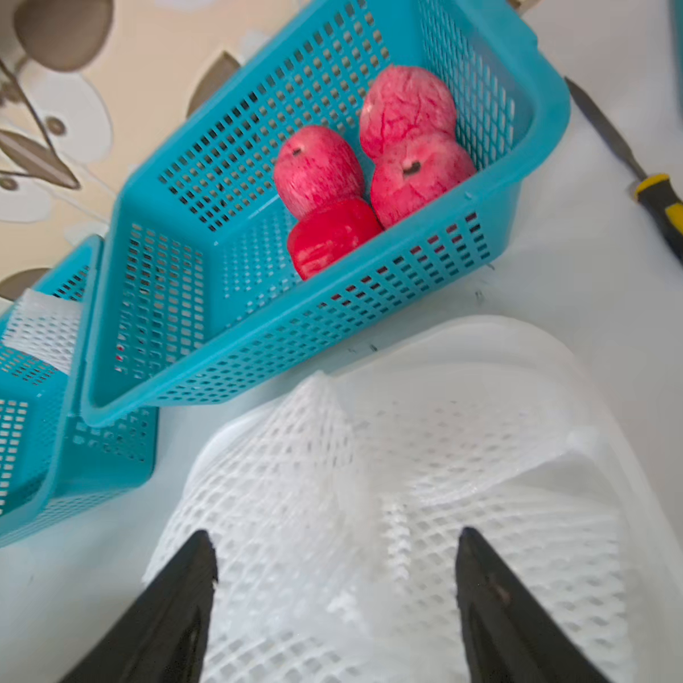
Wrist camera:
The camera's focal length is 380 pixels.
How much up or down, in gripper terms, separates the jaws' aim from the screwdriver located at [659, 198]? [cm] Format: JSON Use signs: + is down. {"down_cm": -5.7}
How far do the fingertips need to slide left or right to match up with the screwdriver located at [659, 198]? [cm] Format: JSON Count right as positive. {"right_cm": 18.2}
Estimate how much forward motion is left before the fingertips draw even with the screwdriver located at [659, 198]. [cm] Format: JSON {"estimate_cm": 15.9}
